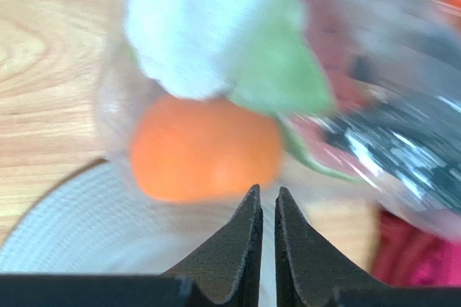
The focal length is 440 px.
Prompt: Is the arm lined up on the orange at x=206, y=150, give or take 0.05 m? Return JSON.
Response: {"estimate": false}

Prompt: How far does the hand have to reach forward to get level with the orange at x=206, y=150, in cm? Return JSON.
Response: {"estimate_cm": 6.4}

